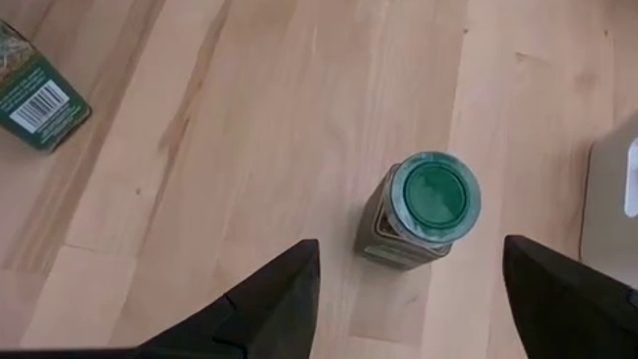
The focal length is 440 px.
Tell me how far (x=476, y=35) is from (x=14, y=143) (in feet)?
1.143

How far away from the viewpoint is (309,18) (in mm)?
348

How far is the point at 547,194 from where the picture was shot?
0.319 meters

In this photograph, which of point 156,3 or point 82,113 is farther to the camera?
point 156,3

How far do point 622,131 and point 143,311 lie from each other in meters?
0.345

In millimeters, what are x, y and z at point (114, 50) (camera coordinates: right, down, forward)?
(-145, -92, 327)

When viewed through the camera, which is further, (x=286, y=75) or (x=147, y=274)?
(x=286, y=75)

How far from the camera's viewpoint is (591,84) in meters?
0.353

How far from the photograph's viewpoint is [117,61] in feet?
1.064

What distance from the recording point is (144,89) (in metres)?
0.319

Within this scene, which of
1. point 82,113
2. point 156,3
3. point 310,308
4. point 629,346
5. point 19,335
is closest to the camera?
point 629,346

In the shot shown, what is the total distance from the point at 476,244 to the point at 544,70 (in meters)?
0.168

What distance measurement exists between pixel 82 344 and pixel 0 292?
0.188 ft

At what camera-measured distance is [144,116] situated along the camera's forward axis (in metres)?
0.314

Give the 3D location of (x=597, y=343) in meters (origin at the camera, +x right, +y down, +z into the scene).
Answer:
(0.043, 0.025, 0.062)

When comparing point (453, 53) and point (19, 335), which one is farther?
point (453, 53)

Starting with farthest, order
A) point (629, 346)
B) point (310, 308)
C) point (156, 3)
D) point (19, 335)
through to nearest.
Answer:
point (156, 3), point (19, 335), point (310, 308), point (629, 346)

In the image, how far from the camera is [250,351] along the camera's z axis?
0.062m

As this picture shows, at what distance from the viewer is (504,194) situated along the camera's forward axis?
1.039 ft

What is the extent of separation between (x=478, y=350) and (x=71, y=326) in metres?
0.254

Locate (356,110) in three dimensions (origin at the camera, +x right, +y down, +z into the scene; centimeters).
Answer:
(2.9, -5.2, 32.7)

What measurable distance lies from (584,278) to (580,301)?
0.011 meters

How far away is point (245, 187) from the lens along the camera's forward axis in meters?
0.304
